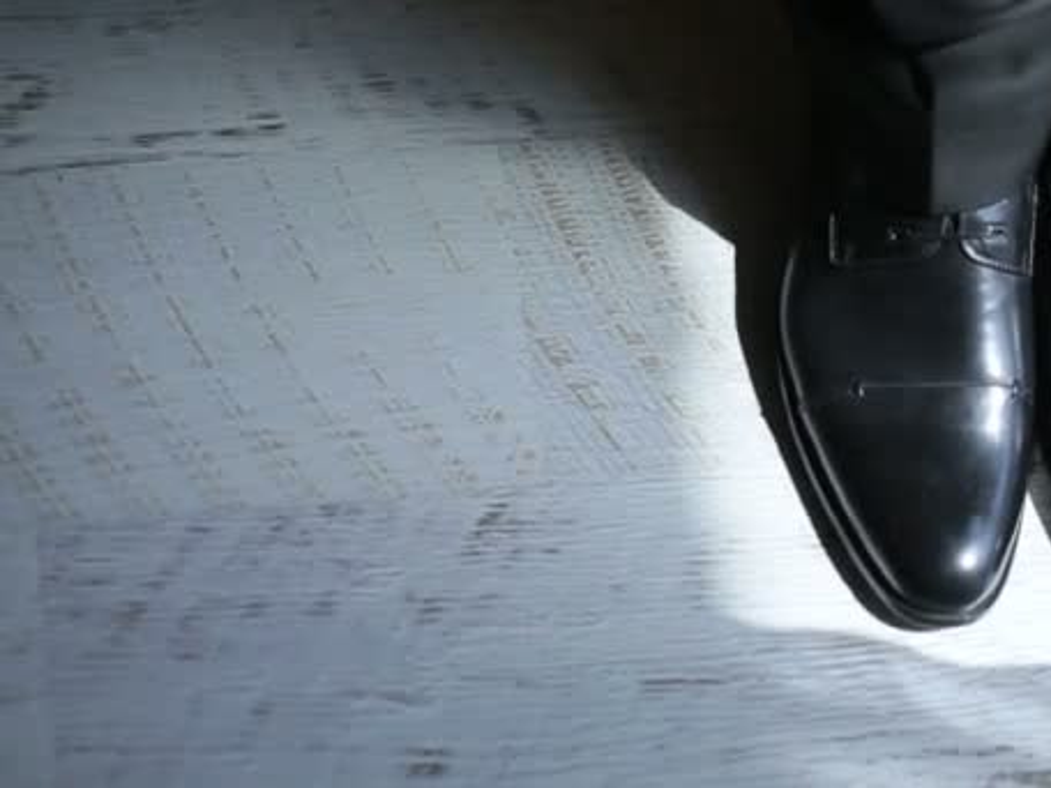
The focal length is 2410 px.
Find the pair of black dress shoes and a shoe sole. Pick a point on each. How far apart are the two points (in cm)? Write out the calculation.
Pair of black dress shoes: at (1024, 369), depth ≈ 105.4 cm
Shoe sole: at (851, 535), depth ≈ 103.9 cm
Offset across the image ≈ 10.5 cm
Depth offset = 105.4 - 103.9 = 1.5 cm
Total distance = sqrt(offset across the image^2 + depth offset^2) = sqrt(10.5^2 + 1.5^2) = 10.6 cm
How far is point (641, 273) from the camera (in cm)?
113.5
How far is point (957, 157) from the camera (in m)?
1.00
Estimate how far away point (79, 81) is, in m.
1.18
